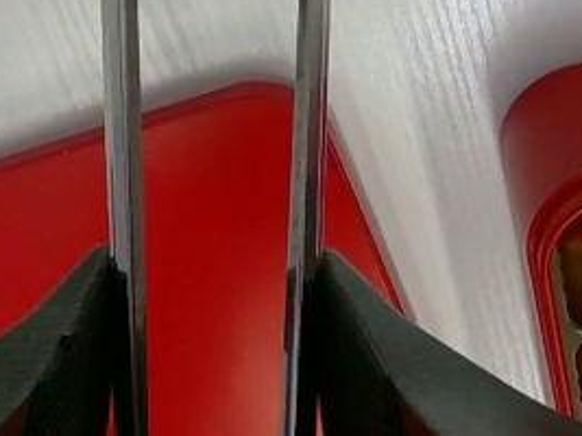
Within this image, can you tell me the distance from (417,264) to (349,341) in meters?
0.170

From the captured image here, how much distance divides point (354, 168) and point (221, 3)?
63mm

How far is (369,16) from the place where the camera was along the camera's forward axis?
228mm

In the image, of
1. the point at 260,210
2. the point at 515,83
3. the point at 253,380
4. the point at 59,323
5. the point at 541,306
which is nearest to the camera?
the point at 59,323

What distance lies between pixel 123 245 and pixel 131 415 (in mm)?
28

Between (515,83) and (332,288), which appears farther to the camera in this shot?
(515,83)

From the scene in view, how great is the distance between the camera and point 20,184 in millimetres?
268

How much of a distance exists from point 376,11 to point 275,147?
1.93 inches

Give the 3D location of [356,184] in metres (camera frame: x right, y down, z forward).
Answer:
(0.019, -0.010, 0.257)

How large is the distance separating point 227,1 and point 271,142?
43 millimetres

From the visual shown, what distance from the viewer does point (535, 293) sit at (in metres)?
0.205

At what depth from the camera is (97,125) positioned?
25.4 centimetres

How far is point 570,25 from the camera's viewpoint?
0.224 metres

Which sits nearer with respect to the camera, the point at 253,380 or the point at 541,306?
the point at 541,306

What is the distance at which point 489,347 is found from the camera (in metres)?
0.287

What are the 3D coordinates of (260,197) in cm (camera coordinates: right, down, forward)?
(-1.0, -0.7, 26.1)

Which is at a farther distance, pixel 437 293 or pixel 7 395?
pixel 437 293

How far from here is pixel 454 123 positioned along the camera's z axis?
243 mm

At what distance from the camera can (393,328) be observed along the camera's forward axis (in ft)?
0.348

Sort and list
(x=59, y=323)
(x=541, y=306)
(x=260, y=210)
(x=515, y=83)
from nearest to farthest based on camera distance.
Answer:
(x=59, y=323) → (x=541, y=306) → (x=515, y=83) → (x=260, y=210)

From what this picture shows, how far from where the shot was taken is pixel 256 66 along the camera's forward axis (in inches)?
9.39

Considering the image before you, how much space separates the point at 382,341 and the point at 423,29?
14.5 cm

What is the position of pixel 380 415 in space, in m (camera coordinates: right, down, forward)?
(0.008, 0.019, 0.085)
